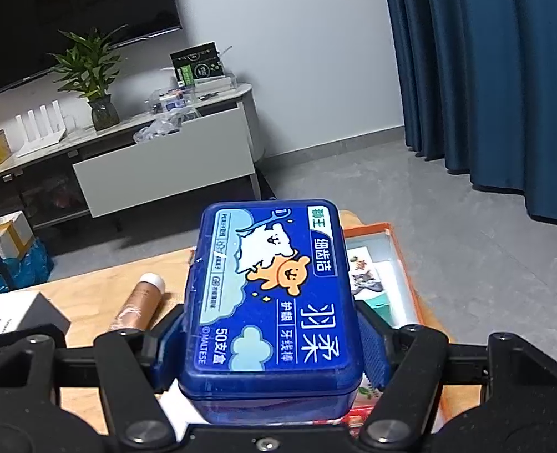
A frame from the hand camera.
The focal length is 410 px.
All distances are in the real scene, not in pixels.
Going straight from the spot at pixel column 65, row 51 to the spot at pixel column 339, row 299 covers 1.73 m.
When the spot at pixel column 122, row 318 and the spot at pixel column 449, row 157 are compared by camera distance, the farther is the spot at pixel column 449, row 157.
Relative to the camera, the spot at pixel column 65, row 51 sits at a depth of 1.41 m.
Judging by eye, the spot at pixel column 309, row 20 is 1.59 m from the camera.
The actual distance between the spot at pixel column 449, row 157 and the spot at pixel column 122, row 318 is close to 1.39 m.
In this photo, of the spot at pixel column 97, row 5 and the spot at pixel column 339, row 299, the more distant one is the spot at pixel column 97, row 5.
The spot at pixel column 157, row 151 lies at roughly 1.30 m from the camera.
